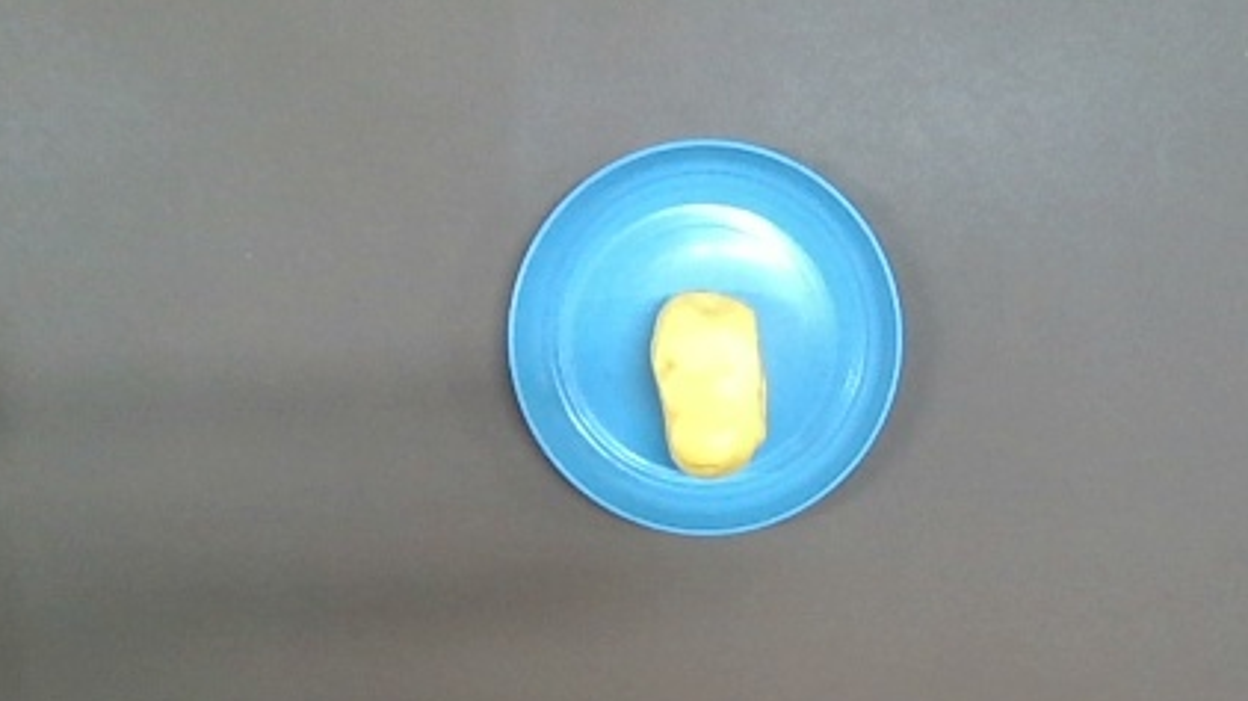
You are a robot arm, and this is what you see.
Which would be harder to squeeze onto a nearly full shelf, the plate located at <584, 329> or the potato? The plate
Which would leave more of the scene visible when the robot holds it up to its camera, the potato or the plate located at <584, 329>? The potato
